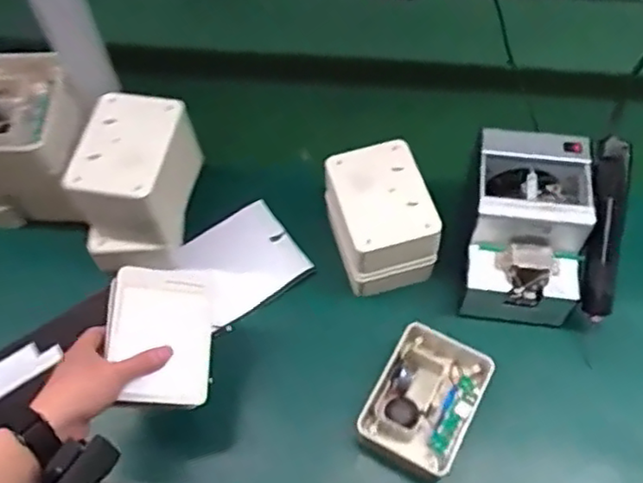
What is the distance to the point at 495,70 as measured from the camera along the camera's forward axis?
99.5 centimetres

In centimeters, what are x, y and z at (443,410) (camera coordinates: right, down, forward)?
(13.3, 18.4, 72.1)

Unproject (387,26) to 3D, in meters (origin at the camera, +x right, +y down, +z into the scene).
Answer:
(0.116, -0.375, 1.159)

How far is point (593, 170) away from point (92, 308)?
2.005 ft

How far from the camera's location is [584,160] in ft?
2.425

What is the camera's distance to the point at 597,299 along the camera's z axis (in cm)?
73.8

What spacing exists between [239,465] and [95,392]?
20.3cm

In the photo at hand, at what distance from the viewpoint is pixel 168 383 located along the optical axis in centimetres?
65.0

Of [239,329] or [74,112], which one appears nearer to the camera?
[74,112]

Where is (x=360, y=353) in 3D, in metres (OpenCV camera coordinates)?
(0.048, 0.135, 0.802)

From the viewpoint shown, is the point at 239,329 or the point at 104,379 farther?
the point at 239,329

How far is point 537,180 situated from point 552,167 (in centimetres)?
3.0

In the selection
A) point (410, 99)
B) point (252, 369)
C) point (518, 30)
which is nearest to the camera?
point (252, 369)

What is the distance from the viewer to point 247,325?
0.823 meters

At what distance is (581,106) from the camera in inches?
38.50

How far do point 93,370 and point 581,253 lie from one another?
1.742ft

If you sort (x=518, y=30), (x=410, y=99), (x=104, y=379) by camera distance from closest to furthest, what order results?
(x=104, y=379), (x=410, y=99), (x=518, y=30)

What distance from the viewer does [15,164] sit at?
0.749 metres

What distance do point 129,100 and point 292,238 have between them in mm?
262

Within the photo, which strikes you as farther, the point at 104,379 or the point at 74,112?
the point at 74,112

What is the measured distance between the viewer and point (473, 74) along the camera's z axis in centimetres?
101.2

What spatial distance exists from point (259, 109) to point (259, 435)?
1.957ft

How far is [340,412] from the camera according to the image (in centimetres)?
76.6
